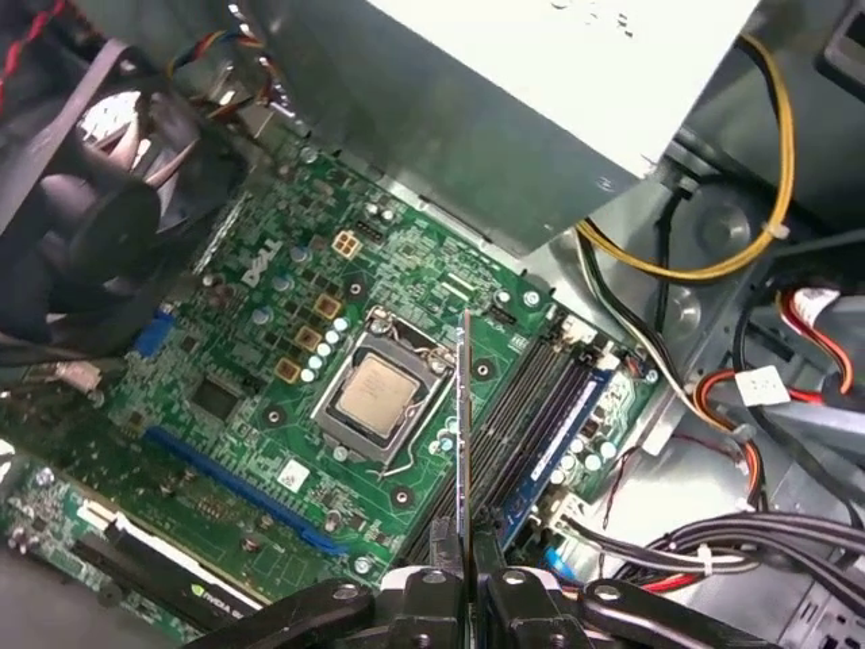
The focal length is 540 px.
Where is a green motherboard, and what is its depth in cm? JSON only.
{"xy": [272, 429], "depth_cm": 26.6}
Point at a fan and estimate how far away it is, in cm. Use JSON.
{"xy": [110, 206], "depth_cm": 15.4}
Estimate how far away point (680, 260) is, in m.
0.284
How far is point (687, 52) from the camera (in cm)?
12.8
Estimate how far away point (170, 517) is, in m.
0.205
